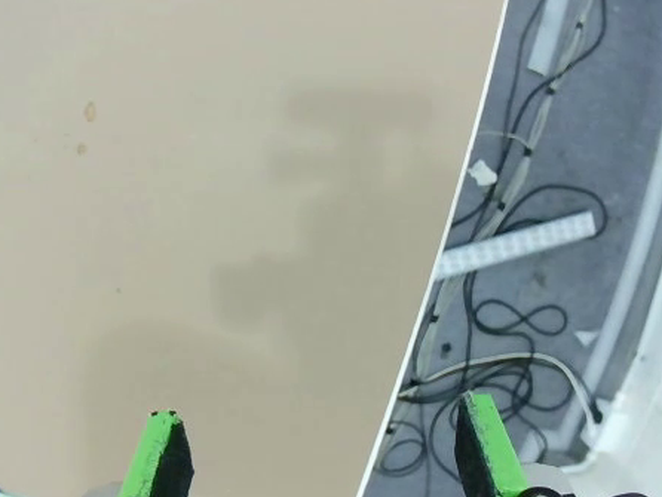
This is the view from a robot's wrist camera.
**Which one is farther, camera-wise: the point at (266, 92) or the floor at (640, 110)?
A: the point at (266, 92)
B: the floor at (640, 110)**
B: the floor at (640, 110)

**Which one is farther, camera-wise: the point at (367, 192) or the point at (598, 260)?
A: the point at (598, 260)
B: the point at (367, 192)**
A: the point at (598, 260)

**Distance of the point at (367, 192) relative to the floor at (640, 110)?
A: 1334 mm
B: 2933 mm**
A: 1334 mm

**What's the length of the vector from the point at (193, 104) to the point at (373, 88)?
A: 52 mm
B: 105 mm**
B: 105 mm

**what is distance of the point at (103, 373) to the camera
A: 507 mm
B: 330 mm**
B: 330 mm

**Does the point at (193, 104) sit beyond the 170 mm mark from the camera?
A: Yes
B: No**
A: Yes

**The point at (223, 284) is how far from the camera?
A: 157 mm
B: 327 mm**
B: 327 mm

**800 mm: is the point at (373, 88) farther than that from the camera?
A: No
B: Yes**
A: No

